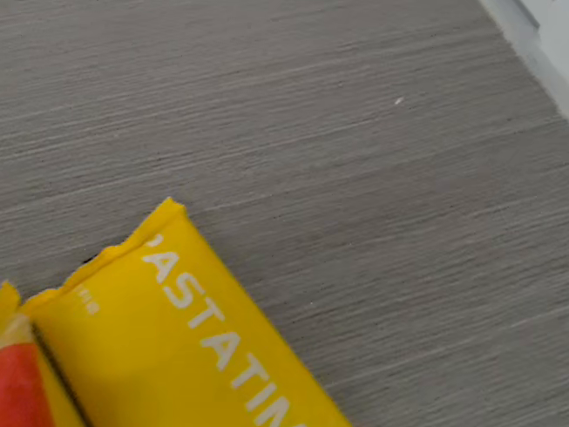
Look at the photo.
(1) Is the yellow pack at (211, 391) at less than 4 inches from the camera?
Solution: no
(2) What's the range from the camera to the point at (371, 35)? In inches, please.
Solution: about 15.4 inches
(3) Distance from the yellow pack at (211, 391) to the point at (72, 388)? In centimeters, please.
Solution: about 5.5 centimeters
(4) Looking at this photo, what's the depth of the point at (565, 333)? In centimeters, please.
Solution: about 29.7 centimeters
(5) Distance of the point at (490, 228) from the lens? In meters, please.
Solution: about 0.322 meters
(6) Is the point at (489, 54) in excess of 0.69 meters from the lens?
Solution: no
